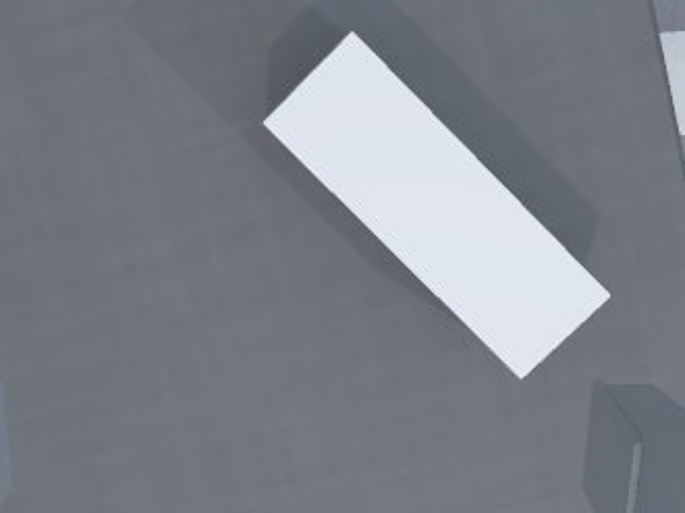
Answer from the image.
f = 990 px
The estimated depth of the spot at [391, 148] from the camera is 0.233 meters.
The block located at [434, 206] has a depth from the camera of 0.237 meters.
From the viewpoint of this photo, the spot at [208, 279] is 0.262 meters away.
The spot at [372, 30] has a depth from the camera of 0.252 meters.
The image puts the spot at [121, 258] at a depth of 0.260 meters.
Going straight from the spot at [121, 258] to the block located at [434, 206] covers 0.085 meters.
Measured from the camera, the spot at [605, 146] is 0.260 meters away.
